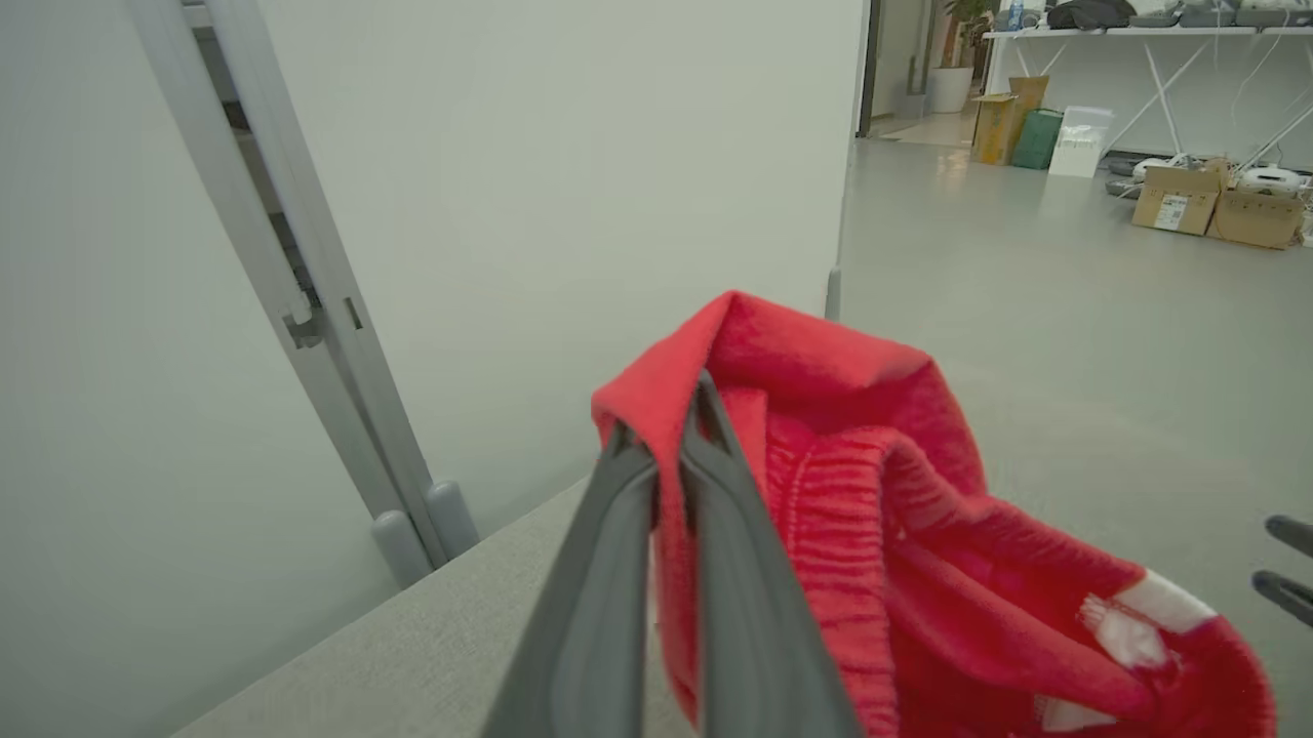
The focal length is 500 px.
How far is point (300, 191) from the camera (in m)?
0.438
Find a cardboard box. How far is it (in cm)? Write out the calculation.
Position in the image: (1005, 109)
Endpoints: (974, 99), (1021, 124)
Apparent size = √((1021 - 974)² + (124 - 99)²) = 53 px
Actual size ≈ 29.4 cm
Depth = focal length × actual size / apparent size = 500 × 29.4 / 53 = 277.4 cm
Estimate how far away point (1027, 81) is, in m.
2.644
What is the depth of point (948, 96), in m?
3.570
